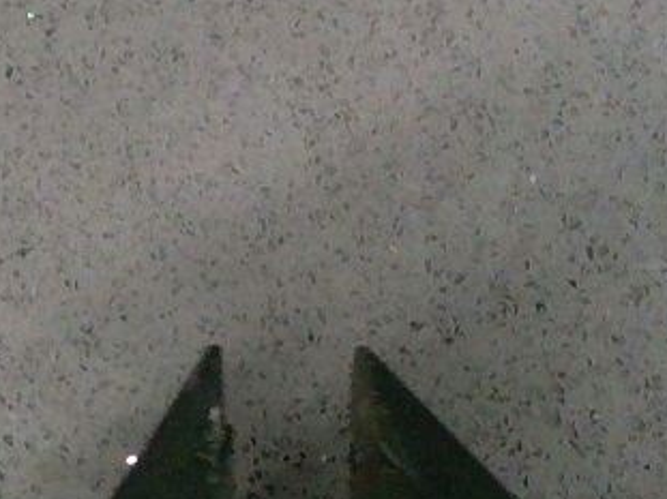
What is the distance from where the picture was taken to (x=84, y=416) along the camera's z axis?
0.229 m

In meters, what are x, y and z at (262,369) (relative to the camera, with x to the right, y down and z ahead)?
(-0.019, 0.031, 0.228)

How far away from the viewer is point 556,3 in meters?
0.253

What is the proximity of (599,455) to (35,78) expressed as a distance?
0.195m

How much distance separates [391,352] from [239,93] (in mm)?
90

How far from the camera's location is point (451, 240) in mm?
234

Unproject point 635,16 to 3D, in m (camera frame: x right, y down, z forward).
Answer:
(0.084, -0.066, 0.249)

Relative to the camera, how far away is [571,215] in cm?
23.3

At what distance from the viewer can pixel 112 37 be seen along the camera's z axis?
0.266 metres

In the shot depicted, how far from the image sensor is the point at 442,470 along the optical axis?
0.266ft

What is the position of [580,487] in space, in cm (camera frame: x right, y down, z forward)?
(5.6, 5.5, 21.3)

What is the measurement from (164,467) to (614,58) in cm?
20.5

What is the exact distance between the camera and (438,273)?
232mm

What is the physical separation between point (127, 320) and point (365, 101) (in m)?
0.093

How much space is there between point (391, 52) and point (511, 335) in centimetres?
8.8

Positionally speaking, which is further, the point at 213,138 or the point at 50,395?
the point at 213,138

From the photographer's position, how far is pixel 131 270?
0.788ft

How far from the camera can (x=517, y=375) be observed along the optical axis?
0.729 ft

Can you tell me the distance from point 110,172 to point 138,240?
0.025 metres
